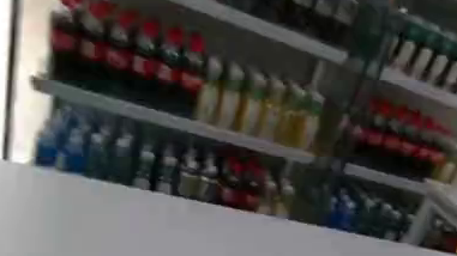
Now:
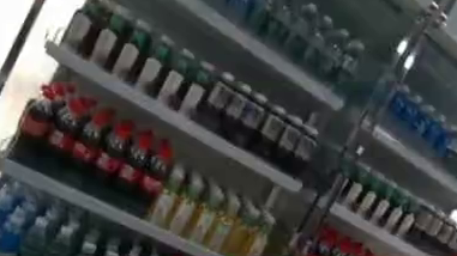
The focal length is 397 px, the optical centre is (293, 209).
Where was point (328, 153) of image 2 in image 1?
[371, 11]
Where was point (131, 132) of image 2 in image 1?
[159, 29]
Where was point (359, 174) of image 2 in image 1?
[409, 29]
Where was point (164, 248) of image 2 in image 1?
[219, 145]
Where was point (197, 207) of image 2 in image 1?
[241, 98]
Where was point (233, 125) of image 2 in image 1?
out of view
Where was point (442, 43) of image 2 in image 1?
out of view
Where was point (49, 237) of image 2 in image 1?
[110, 152]
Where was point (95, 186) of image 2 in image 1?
[137, 92]
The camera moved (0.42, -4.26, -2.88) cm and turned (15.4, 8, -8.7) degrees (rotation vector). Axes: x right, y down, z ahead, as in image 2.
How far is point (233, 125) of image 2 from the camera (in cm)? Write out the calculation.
Same point in image 1: out of view, so can't triangulate
Estimated depth ≈ 137.3 cm
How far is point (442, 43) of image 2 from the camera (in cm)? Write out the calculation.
Same point in image 1: out of view, so can't triangulate
Estimated depth ≈ 155.2 cm
